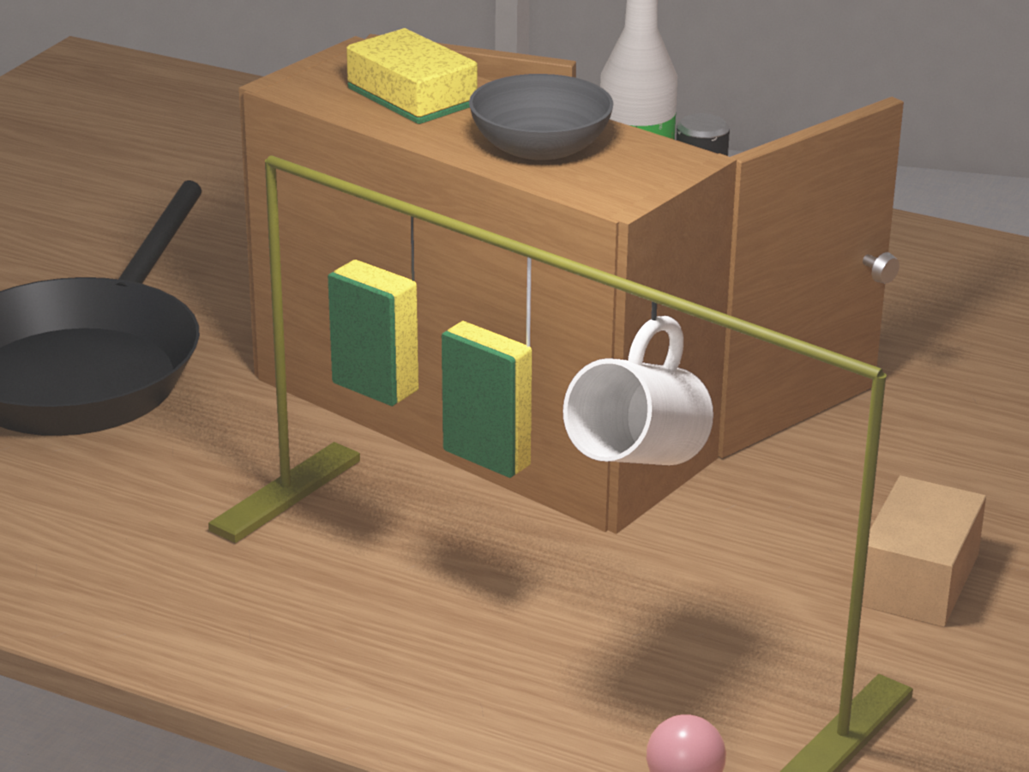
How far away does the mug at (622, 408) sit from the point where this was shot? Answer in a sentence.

The distance from the camera to the mug at (622, 408) comes out to 173 centimetres.

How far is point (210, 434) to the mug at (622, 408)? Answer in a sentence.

Between point (210, 434) and the mug at (622, 408), the distance is 50 centimetres.

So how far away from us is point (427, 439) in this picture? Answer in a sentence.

The distance from the camera to point (427, 439) comes out to 205 centimetres.

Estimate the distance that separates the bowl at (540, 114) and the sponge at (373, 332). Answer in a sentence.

The vector from the bowl at (540, 114) to the sponge at (373, 332) has a length of 28 centimetres.

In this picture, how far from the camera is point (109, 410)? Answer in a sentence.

In this image, the depth of point (109, 410) is roughly 206 centimetres.

